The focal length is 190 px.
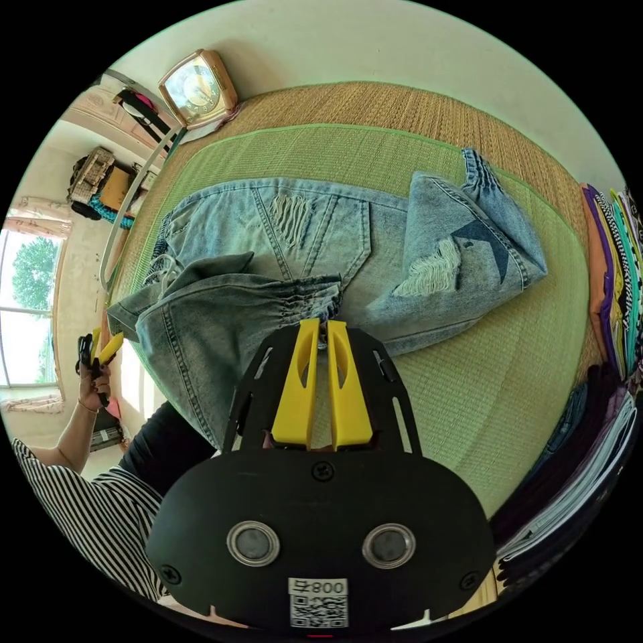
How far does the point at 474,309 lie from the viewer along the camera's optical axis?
0.128 meters

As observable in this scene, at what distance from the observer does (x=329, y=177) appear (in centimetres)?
18.8

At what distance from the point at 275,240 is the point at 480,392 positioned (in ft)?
0.935

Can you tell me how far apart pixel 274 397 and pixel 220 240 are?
0.808 ft

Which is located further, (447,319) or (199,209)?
(199,209)

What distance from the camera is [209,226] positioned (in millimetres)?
228

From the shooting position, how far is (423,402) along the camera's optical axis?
16.7 cm

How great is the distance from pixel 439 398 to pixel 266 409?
176 millimetres

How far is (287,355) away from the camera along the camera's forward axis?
3.45 inches

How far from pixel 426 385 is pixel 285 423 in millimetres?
160

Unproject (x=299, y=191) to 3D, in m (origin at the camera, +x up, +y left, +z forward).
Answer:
(0.164, 0.030, 0.195)

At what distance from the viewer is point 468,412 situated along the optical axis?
15.3 cm

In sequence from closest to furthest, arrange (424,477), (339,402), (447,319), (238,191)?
(424,477) < (339,402) < (447,319) < (238,191)

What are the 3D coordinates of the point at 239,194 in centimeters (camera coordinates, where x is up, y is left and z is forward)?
(19.1, 12.4, 21.7)

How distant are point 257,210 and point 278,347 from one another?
0.208 m

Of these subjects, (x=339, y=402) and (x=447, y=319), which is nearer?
(x=339, y=402)

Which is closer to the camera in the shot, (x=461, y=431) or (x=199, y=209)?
(x=461, y=431)

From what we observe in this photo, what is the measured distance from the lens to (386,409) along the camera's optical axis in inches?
2.63

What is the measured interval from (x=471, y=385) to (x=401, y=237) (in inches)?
6.69

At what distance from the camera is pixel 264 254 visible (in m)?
0.204

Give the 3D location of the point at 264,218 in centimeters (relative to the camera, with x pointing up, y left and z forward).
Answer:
(13.4, 7.4, 20.5)

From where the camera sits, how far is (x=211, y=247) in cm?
22.4

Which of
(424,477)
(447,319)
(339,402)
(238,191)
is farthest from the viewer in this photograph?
(238,191)
